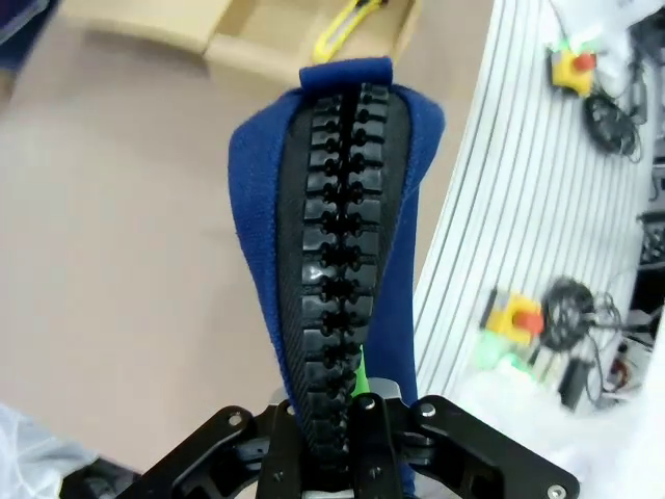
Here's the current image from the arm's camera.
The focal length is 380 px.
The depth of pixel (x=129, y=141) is 378mm.
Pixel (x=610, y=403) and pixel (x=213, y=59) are 1021mm apart.
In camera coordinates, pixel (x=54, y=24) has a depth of 341mm.
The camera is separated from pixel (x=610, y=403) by 680mm.
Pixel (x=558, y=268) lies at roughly 642mm from the camera.
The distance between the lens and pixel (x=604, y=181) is 657mm.
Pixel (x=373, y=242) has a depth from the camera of 81mm.
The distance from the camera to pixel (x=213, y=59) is 322mm.
